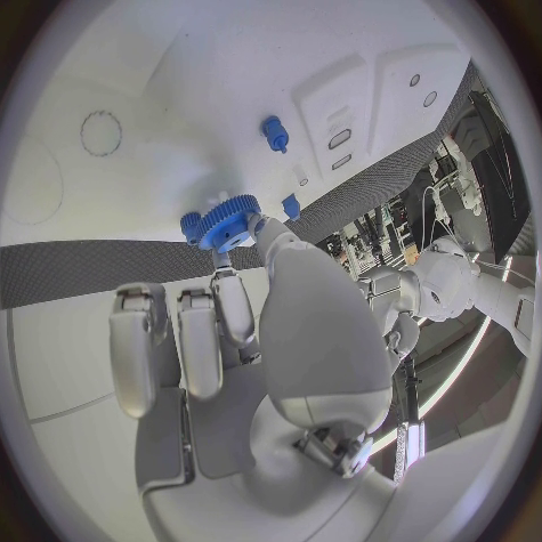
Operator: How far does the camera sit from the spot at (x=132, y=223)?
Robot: 0.099 m
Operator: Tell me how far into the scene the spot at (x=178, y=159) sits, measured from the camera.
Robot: 0.080 m
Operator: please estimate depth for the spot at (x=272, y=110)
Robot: 0.079 m
